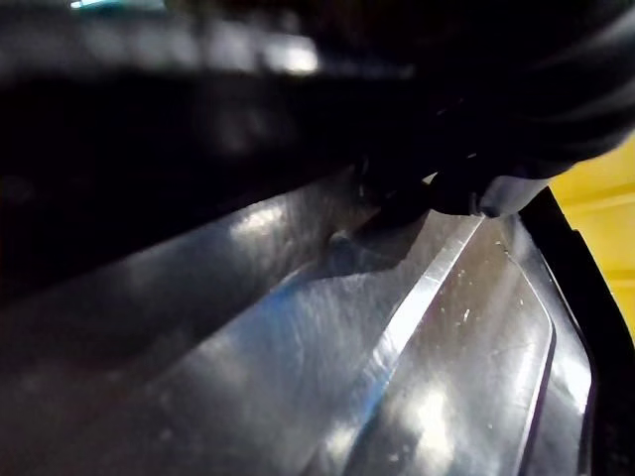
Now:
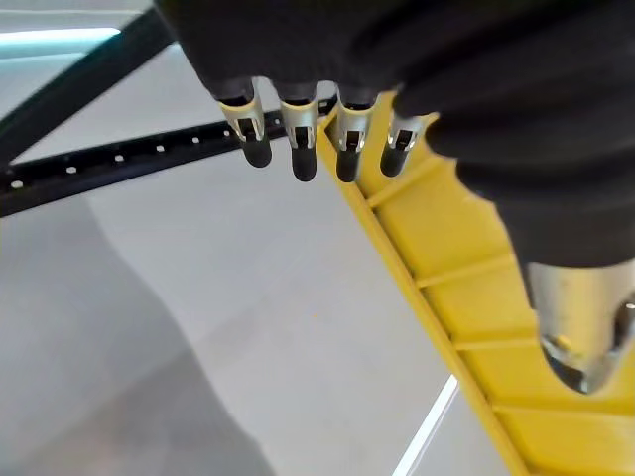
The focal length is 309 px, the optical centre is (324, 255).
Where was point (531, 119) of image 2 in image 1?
moved
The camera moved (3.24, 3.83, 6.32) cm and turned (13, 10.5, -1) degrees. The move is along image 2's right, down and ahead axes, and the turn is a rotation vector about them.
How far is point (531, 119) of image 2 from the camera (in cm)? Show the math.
In image 1: it moved, so can't triangulate
Estimated depth ≈ 8.7 cm
